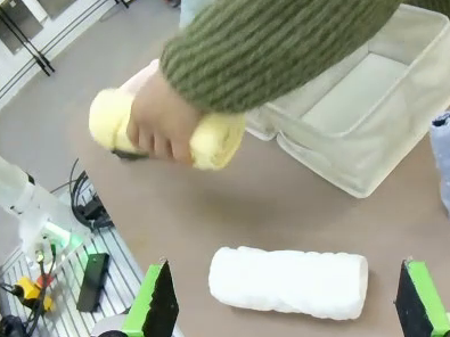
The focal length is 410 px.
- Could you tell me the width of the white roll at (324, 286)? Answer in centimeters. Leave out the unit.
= 8.0
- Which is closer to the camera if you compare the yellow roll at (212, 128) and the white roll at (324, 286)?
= yellow roll
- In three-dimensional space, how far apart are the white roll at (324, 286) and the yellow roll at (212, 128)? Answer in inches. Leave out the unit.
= 9.0
